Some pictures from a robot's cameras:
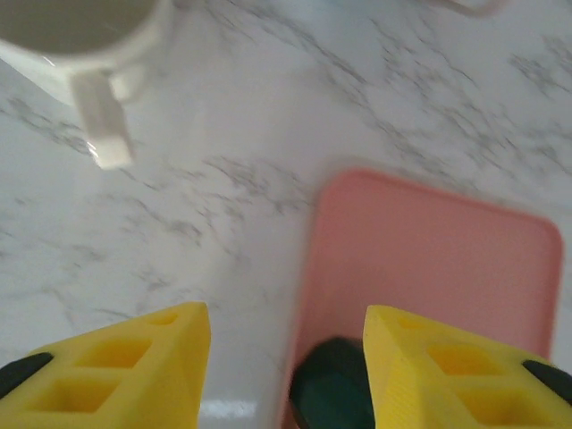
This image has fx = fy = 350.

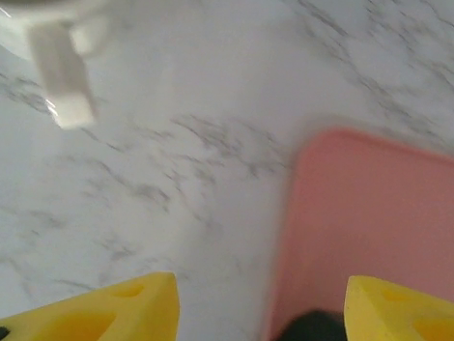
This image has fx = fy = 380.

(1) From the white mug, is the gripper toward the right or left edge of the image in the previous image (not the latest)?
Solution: right
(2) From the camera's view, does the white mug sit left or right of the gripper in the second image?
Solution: left
